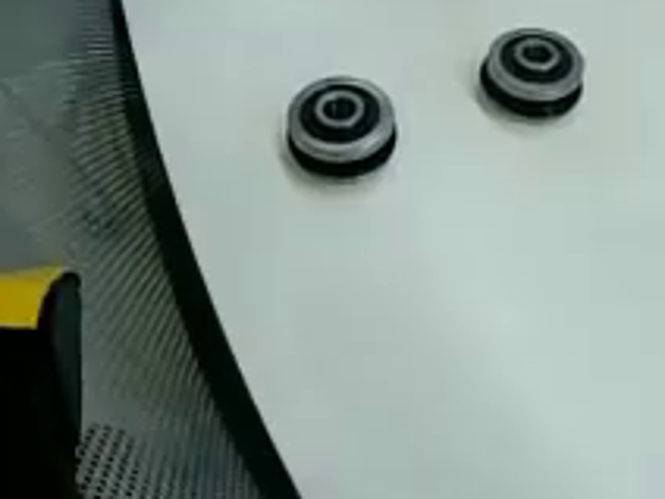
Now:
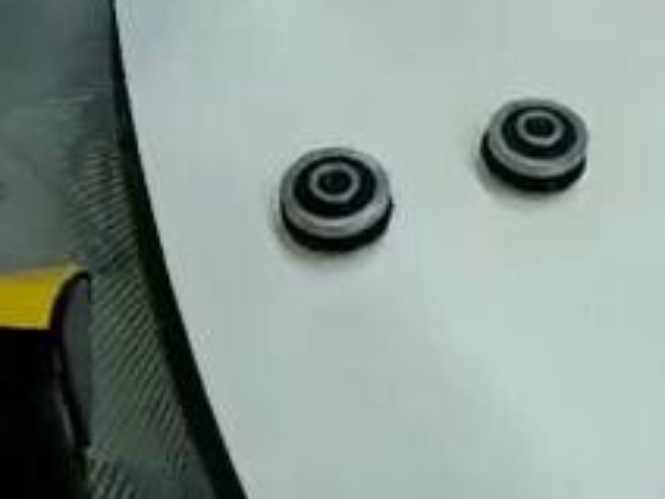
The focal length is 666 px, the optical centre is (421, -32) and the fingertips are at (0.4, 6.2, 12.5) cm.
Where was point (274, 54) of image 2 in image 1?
out of view
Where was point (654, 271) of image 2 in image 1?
[651, 196]
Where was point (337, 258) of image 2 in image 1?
[343, 183]
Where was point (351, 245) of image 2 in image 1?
[357, 170]
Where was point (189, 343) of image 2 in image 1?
[202, 277]
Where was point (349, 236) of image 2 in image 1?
[354, 161]
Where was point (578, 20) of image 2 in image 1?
out of view
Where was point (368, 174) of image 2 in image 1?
[372, 100]
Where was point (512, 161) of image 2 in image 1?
[511, 86]
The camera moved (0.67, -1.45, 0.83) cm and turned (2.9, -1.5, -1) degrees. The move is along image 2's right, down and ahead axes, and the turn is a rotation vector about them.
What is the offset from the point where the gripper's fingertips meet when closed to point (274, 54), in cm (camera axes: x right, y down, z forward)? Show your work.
Match in image 1: out of view, so can't triangulate
Depth: about 33.6 cm
Right of the camera: about -7.6 cm
Down from the camera: about 4.5 cm
From the fingertips = (right, down, depth) - fingertips = (-7.6, 4.5, 33.6) - (0.4, 6.2, 12.5) = (-8.0, -1.7, 21.1) cm
Would the fingertips close on that exact spot? no
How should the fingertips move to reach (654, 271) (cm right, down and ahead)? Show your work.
Match in image 1: (651, 196)
Lens distortion: too large to triangulate
Depth: about 22.7 cm
Right of the camera: about 9.0 cm
Down from the camera: about 11.7 cm
From the fingertips = (right, down, depth) - fingertips = (9.0, 11.7, 22.7) - (0.4, 6.2, 12.5) = (8.6, 5.5, 10.2) cm
Would the fingertips close on that exact spot? no
